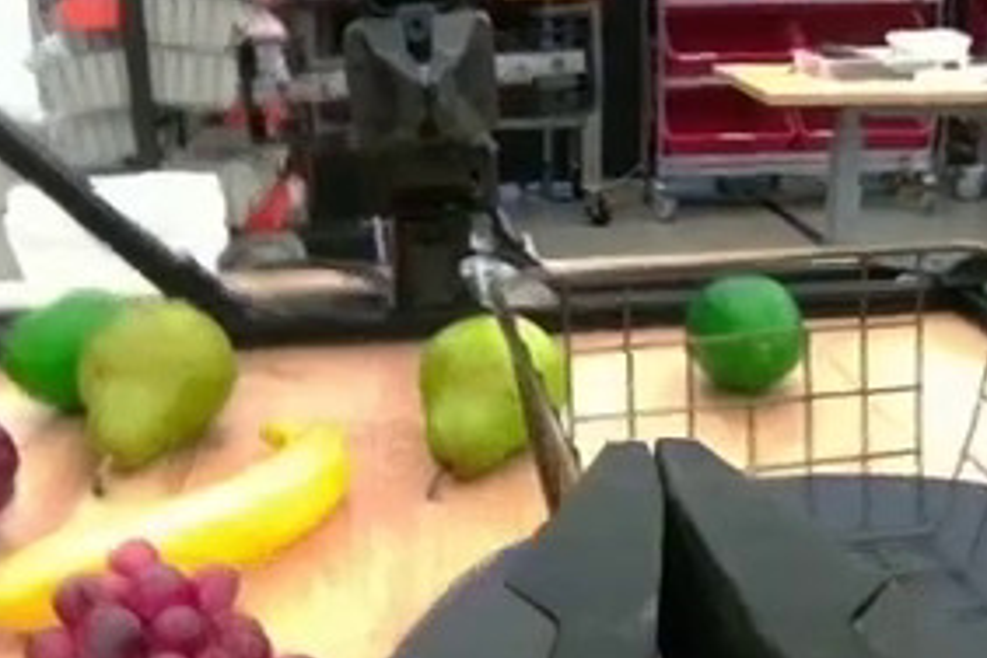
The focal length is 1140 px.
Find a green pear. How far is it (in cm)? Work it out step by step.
Pixel: (162, 355)
Edges: (86, 410), (227, 340)
Size in the image = √((227 - 86)² + (410 - 340)²) = 157 px
True size ≈ 7.8 cm
Distance from the camera = focal length · true size / size in the image = 1140 · 7.8 / 157 = 56.6 cm
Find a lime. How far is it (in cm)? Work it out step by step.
Pixel: (747, 320)
Edges: (745, 278), (745, 393)
Size in the image = 393 - 278 = 115 px
True size ≈ 6.6 cm
Distance from the camera = focal length · true size / size in the image = 1140 · 6.6 / 115 = 65.4 cm
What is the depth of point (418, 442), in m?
0.605
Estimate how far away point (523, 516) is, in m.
0.524
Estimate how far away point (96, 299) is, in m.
0.643
